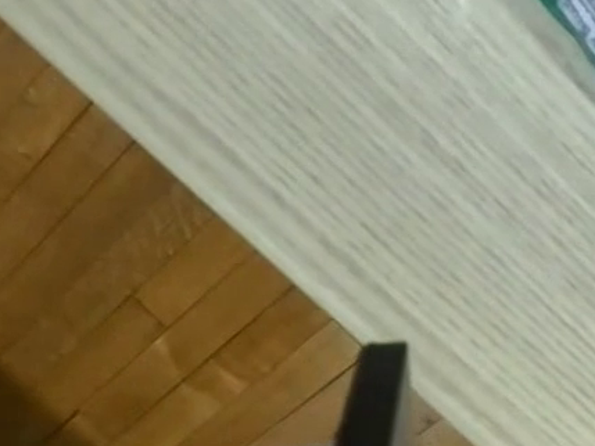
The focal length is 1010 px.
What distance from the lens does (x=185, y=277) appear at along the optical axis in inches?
48.74

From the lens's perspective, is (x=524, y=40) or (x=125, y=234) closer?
(x=524, y=40)

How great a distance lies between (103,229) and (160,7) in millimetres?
1014

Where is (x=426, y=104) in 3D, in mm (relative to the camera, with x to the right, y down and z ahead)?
(31, -28, 239)

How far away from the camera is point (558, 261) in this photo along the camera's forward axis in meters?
0.245

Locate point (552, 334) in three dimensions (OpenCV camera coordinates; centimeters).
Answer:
(6.6, 2.9, 25.4)

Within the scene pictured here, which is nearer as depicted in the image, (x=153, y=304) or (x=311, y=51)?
(x=311, y=51)

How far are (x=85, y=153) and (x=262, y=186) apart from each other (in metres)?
0.971

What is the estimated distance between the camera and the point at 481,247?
0.251 m

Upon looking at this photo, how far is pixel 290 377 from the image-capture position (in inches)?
49.19

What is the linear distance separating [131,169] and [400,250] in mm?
960

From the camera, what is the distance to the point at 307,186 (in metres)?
0.261

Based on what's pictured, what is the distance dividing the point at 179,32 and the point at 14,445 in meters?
1.315

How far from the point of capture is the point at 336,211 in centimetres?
26.1

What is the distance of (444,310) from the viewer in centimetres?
26.3

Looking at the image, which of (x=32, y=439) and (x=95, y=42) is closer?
(x=95, y=42)

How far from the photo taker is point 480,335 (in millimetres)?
262

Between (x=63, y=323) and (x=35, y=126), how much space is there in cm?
26.4

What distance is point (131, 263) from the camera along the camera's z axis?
1259 millimetres

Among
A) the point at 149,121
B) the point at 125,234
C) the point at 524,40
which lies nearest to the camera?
the point at 524,40

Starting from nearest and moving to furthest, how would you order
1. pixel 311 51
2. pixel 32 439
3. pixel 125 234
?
pixel 311 51
pixel 125 234
pixel 32 439

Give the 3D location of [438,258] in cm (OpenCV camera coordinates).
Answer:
(3.6, 0.9, 25.6)

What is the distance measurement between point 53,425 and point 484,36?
1.295m
